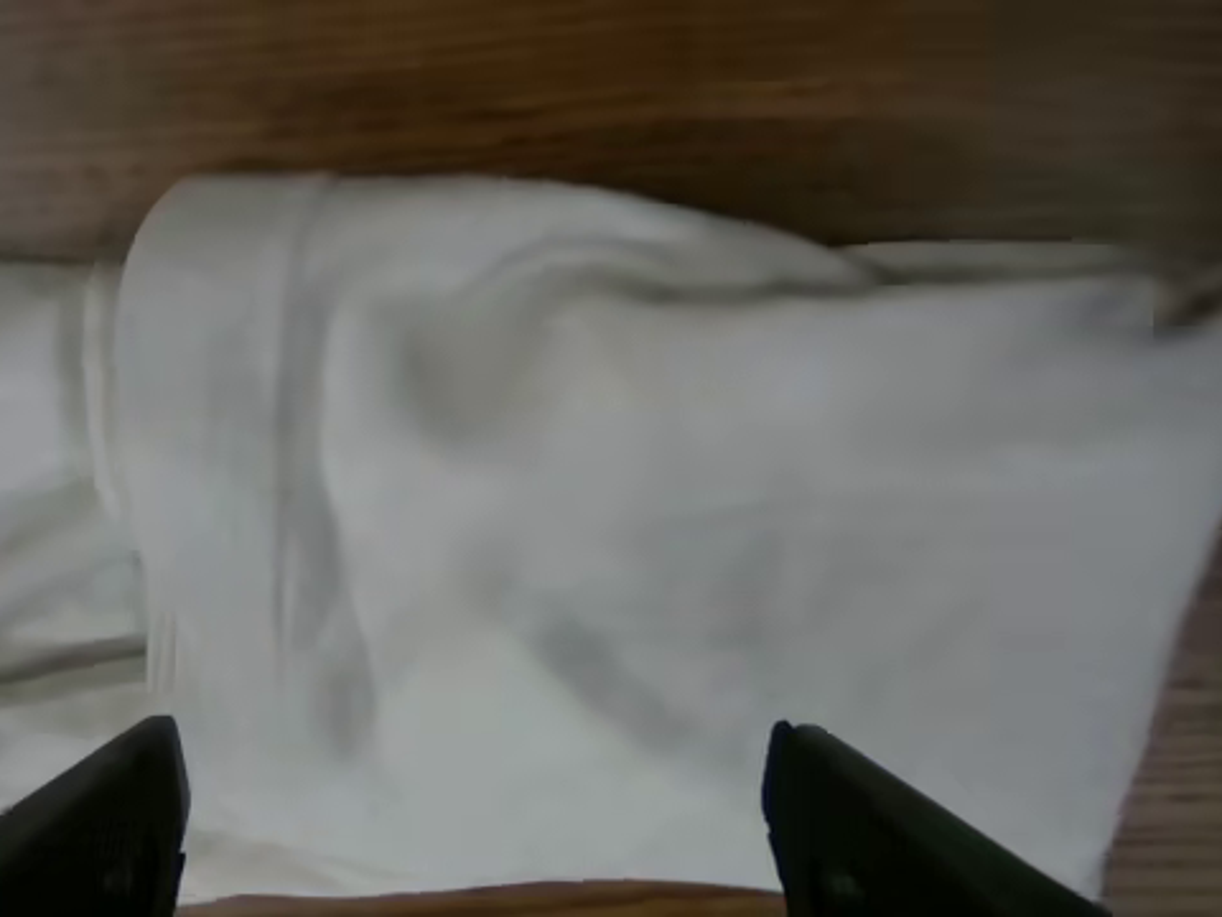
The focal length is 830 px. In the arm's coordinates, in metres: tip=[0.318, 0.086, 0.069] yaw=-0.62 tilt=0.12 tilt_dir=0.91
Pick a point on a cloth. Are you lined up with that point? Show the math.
Cloth: pixel (584, 480)
Spot straight below the gripper: (493, 527)
Error right in the image ≈ 0.017 m
Error up in the image ≈ 0.010 m
Image right, in the arm's axes = (cos(yaw), sin(yaw)) = (cos(-0.62), sin(-0.62)) = (0.814, -0.581)
Image up, in the arm's axes = (-sin(yaw), cos(yaw)) = (0.581, 0.814)
Move = error right × image right + error up × image up = 0.017 × (0.814, -0.581) + 0.010 × (0.581, 0.814) = (0.020, -0.002) m
New position = tip + move = (0.318, 0.086) + (0.020, -0.002) = (0.338, 0.084) m
Length of the move = √(0.020² + (-0.002)²) = 0.02010 m
Lined up (within 0.02 m)? 0.02010 ≥ 0.02, so no
